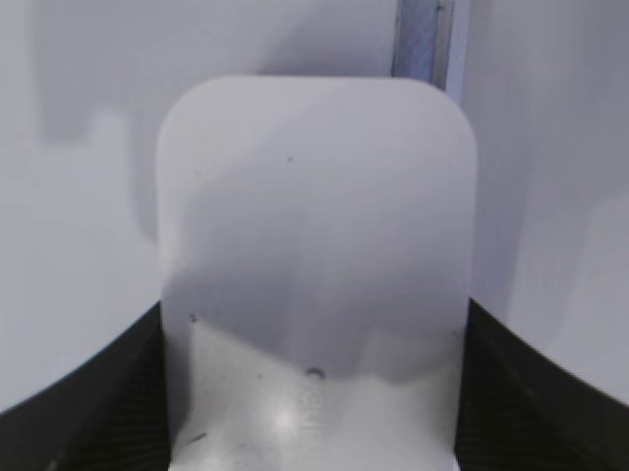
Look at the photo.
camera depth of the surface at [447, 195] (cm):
9.7
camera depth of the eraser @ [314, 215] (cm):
9.7
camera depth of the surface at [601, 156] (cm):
14.4
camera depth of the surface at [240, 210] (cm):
9.6
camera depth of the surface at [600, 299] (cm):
15.8
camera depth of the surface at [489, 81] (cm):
13.4
